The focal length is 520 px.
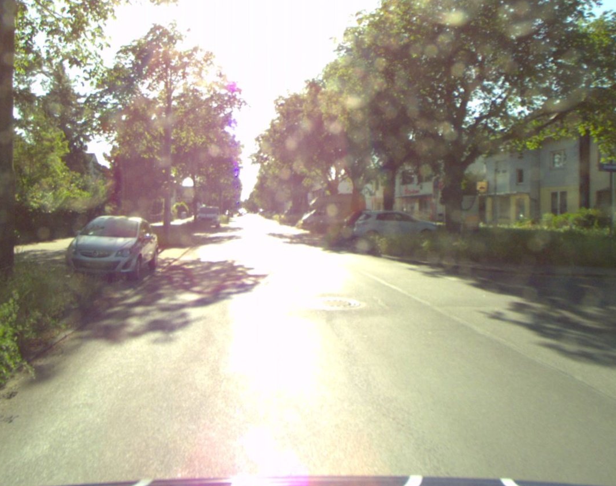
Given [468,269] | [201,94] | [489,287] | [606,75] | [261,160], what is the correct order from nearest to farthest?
1. [489,287]
2. [468,269]
3. [606,75]
4. [201,94]
5. [261,160]

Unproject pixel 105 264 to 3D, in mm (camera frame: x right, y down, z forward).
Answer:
(-4558, 480, 11120)

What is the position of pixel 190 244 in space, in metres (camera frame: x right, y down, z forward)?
(-5.66, 0.06, 23.88)

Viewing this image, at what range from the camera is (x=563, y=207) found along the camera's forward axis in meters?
41.7

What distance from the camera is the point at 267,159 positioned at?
43353 mm

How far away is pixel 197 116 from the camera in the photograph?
2434 cm

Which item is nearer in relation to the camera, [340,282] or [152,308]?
[152,308]

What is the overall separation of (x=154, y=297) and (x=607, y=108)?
16322mm

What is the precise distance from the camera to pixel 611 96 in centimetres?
1811

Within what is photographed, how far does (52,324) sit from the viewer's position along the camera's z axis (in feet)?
19.7

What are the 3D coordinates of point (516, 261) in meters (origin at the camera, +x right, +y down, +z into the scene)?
(5.60, 0.49, 15.61)

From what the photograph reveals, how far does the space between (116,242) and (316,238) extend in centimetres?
1971

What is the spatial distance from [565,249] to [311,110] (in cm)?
2179

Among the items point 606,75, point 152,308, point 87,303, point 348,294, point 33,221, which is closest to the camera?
point 87,303

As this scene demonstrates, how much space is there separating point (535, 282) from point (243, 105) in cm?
1693

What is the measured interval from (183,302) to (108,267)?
2.69 m

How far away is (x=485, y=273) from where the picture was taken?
14.6 m

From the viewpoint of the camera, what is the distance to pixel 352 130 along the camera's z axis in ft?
83.7

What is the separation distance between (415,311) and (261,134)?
36.8 meters

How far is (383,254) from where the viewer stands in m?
18.8

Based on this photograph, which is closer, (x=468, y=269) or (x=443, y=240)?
(x=468, y=269)

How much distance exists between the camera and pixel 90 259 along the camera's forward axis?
37.0 feet

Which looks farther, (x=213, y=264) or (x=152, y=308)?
(x=213, y=264)
